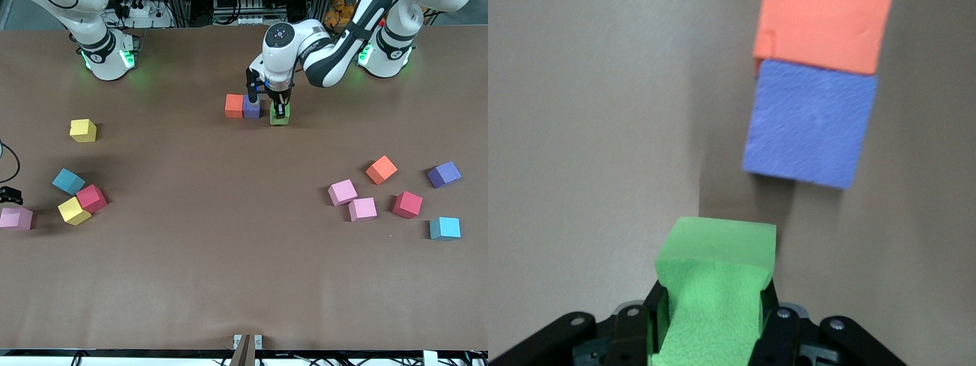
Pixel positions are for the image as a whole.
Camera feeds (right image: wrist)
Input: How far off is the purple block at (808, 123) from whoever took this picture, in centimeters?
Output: 15.2 centimeters
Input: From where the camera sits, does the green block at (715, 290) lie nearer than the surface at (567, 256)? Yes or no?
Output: yes
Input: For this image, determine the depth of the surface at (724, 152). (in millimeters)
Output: 211 millimeters
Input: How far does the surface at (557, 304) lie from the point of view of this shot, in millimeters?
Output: 233 millimeters
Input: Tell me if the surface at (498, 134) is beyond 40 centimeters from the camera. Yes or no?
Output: no
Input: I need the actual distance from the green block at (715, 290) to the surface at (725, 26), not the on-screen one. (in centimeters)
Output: 16.5 centimeters
